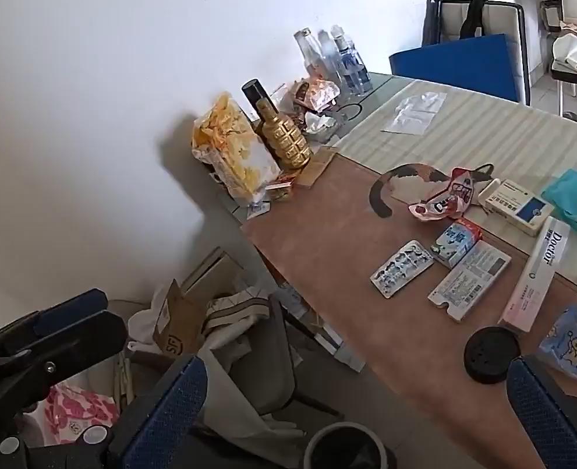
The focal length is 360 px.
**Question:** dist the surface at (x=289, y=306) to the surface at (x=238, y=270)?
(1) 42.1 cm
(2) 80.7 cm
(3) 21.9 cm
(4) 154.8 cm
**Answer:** (3) 21.9 cm

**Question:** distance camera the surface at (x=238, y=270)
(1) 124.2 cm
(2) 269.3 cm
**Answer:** (1) 124.2 cm

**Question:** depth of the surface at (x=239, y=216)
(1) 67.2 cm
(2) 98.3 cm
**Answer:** (2) 98.3 cm

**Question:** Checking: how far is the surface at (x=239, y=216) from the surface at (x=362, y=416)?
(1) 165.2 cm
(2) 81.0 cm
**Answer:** (2) 81.0 cm

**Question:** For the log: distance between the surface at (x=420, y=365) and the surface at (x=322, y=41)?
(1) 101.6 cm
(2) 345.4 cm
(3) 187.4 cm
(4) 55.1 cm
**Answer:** (1) 101.6 cm

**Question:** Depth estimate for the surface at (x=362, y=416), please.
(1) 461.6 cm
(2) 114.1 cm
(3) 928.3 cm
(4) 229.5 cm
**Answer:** (2) 114.1 cm

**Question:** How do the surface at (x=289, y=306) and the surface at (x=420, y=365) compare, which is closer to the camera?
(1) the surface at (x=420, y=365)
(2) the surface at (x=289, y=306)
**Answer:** (1) the surface at (x=420, y=365)

